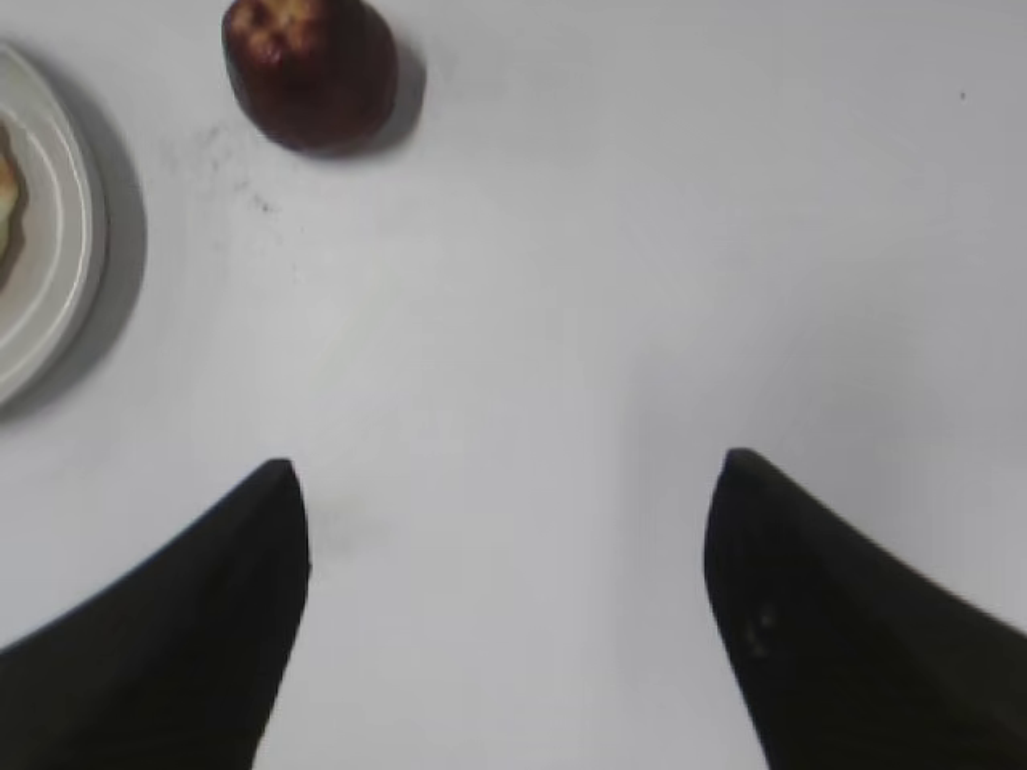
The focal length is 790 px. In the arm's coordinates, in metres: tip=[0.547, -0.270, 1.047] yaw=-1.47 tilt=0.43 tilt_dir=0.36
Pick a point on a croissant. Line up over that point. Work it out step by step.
Croissant: at (7, 201)
Going straight down, the gripper lands at: (562, 403)
Gap right in the image ≈ -0.247 m
Gap up in the image ≈ 0.094 m
Image right, in the arm's axes = (cos(yaw), sin(yaw)) = (cos(-1.47), sin(-1.47)) = (0.101, -0.995)
Image up, in the arm's axes = (-sin(yaw), cos(yaw)) = (0.995, 0.101)
Move = gap right × image right + gap up × image up = -0.247 × (0.101, -0.995) + 0.094 × (0.995, 0.101) = (0.069, 0.255) m
Target = tip + move = (0.547, -0.270) + (0.069, 0.255) = (0.616, -0.015) m
Length of the move = √(0.069² + 0.255²) = 0.264 m
Lined up already (within 0.02 m)? 0.264 ≥ 0.02, so no
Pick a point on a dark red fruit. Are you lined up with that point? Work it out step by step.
Dark red fruit: at (308, 68)
Going straight down, the gripper lands at: (562, 403)
Gap right in the image ≈ -0.092 m
Gap up in the image ≈ 0.133 m
Image right, in the arm's axes = (cos(yaw), sin(yaw)) = (cos(-1.47), sin(-1.47)) = (0.101, -0.995)
Image up, in the arm's axes = (-sin(yaw), cos(yaw)) = (0.995, 0.101)
Move = gap right × image right + gap up × image up = -0.092 × (0.101, -0.995) + 0.133 × (0.995, 0.101) = (0.123, 0.105) m
Target = tip + move = (0.547, -0.270) + (0.123, 0.105) = (0.670, -0.165) m
Length of the move = √(0.123² + 0.105²) = 0.162 m
Lined up (within 0.02 m)? 0.162 ≥ 0.02, so no
